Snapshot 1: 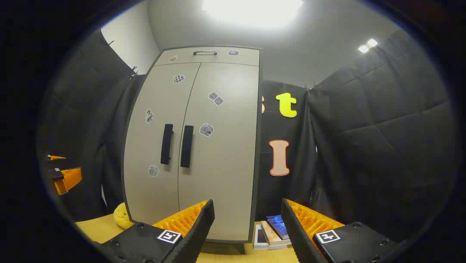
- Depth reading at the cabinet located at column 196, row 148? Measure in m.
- 0.434 metres
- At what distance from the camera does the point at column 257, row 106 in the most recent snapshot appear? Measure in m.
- 0.477 metres
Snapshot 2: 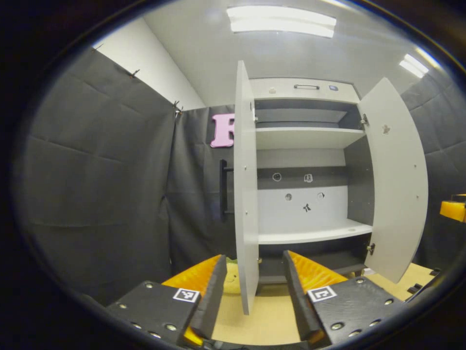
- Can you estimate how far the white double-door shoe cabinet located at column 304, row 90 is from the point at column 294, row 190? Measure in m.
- 0.255 metres
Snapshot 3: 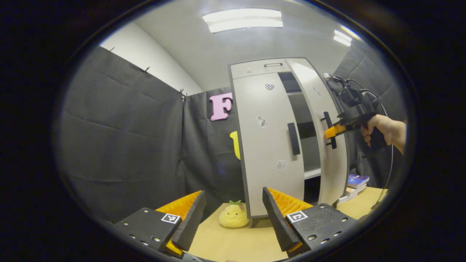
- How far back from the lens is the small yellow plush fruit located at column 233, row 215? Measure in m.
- 0.494 metres
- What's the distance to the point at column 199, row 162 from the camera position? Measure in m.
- 1.067 metres
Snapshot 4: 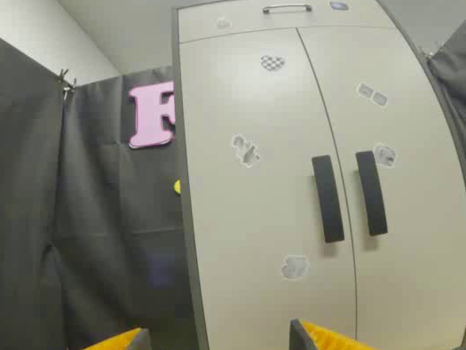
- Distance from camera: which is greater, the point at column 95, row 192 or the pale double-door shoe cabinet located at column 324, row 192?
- The point at column 95, row 192
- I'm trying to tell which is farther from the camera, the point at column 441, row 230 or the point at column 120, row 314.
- The point at column 120, row 314
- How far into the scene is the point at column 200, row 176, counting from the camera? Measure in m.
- 0.459 metres
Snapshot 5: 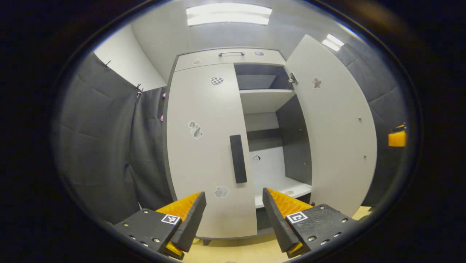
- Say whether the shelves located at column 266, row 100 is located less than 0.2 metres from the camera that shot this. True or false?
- False
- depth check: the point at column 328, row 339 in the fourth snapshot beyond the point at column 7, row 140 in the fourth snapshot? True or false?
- False
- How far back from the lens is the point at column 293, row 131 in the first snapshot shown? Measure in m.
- 1.039 metres
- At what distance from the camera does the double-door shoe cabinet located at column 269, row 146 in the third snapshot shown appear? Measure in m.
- 0.456 metres
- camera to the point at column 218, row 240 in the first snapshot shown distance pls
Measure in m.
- 0.343 metres
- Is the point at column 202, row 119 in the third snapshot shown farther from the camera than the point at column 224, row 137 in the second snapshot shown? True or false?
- True
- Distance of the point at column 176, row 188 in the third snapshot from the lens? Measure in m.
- 0.849 metres
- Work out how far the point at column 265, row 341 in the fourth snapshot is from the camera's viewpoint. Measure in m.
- 0.382 metres
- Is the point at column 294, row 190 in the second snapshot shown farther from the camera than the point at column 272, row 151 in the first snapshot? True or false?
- False
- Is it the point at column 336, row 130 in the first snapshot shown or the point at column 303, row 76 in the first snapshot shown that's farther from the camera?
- The point at column 303, row 76 in the first snapshot shown
